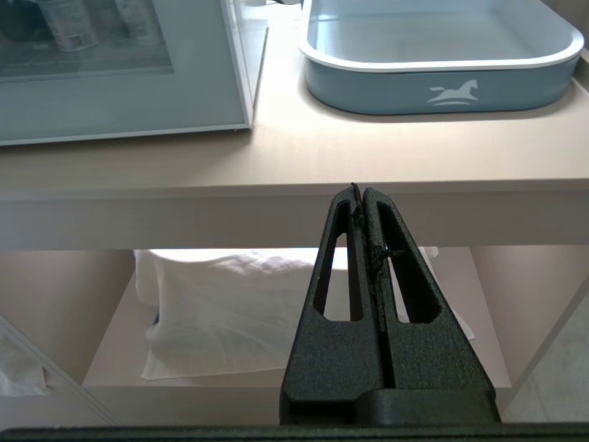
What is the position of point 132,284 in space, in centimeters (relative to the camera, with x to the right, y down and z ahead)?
(-37.5, 14.8, 95.7)

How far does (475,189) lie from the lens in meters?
0.374

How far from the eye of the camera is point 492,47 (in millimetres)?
566

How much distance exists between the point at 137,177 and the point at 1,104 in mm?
170

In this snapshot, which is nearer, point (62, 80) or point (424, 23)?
point (62, 80)

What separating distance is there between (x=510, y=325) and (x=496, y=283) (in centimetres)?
9.1

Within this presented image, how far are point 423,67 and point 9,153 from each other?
46.6 centimetres

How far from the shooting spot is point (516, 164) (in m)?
0.377

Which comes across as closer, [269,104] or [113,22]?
[113,22]

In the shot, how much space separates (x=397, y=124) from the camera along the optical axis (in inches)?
17.55

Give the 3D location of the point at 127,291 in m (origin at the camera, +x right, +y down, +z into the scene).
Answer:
(-0.382, 0.161, 0.943)

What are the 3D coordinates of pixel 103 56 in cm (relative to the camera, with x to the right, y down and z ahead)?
(-18.4, -15.9, 39.9)

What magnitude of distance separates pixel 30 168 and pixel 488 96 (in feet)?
1.659

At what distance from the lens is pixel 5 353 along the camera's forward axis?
796 mm

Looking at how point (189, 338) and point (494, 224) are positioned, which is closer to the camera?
point (494, 224)

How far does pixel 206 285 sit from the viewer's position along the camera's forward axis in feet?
2.269

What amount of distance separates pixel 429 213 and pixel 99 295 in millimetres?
730

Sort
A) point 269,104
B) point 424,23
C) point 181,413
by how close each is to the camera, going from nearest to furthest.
point 269,104 → point 424,23 → point 181,413

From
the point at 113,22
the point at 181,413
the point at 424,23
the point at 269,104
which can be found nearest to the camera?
the point at 113,22

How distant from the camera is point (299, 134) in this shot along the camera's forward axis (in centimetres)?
44.5

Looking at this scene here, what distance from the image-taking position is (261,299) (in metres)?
0.704

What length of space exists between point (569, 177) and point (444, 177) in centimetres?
12.0

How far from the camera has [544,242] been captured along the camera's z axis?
1.416 feet
